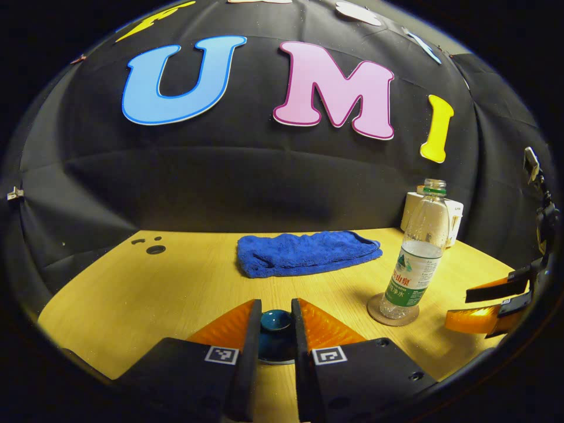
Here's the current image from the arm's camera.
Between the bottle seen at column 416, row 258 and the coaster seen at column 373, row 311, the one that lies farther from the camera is the coaster.
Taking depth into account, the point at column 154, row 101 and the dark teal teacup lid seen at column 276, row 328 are 49.4 cm apart.
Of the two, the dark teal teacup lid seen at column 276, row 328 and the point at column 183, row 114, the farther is the point at column 183, row 114.
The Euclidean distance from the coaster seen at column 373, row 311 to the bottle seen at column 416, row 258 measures 11.9 cm.
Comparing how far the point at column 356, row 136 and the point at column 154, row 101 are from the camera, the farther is the point at column 356, row 136.
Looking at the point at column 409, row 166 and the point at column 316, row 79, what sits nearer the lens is the point at column 316, row 79.
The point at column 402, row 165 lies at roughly 45.9 cm from the camera.
